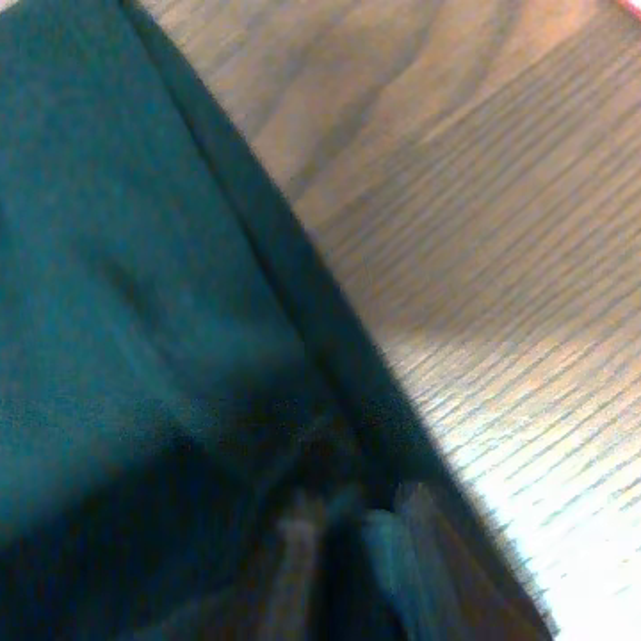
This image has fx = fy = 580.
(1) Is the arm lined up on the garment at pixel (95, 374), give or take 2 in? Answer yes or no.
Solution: No
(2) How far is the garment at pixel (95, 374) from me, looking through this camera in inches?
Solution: 7.3 in
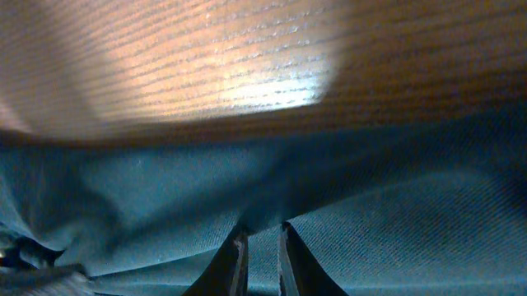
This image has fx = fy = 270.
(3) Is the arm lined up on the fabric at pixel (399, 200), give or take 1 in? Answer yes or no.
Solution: No
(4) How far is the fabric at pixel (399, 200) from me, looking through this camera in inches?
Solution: 3.6 in
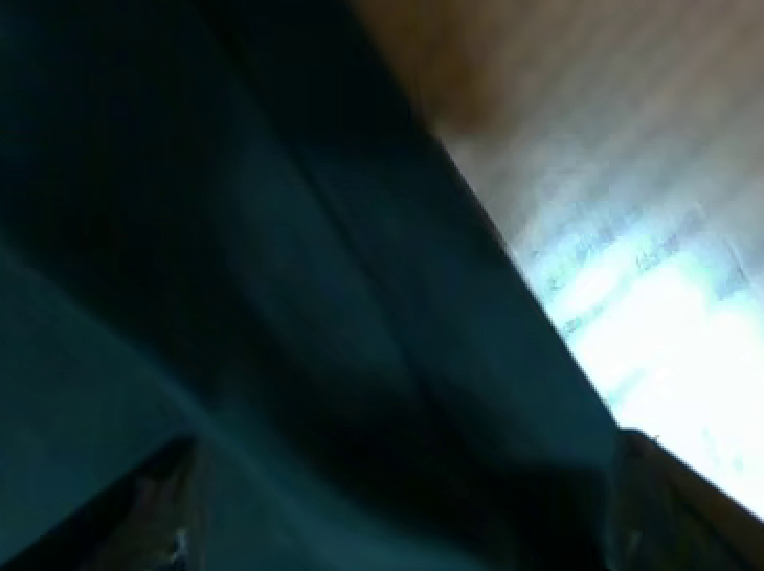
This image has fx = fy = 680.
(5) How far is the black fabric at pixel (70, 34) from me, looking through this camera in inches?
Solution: 4.2 in
